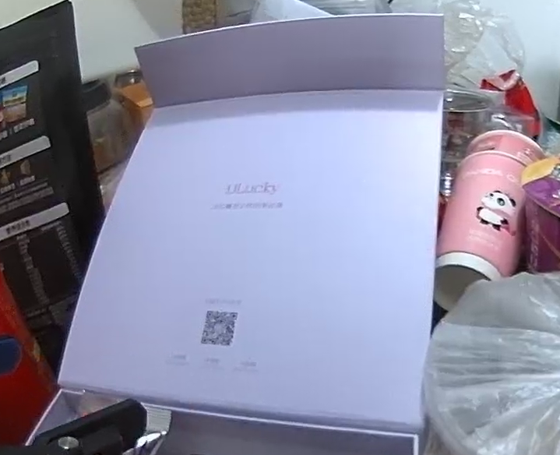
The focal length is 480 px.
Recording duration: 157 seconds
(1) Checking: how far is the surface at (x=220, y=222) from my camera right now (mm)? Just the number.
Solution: 291
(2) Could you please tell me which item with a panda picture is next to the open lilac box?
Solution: A pink cylindrical container
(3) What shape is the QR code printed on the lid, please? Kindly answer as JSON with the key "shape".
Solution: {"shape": "square"}
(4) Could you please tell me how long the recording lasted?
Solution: 157 seconds
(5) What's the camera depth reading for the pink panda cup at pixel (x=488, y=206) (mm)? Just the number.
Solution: 348
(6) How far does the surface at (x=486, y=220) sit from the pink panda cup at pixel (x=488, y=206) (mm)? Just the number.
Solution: 17
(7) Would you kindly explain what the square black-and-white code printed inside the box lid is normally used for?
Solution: It is normally scanned with a phone or other device to open a link or get information.
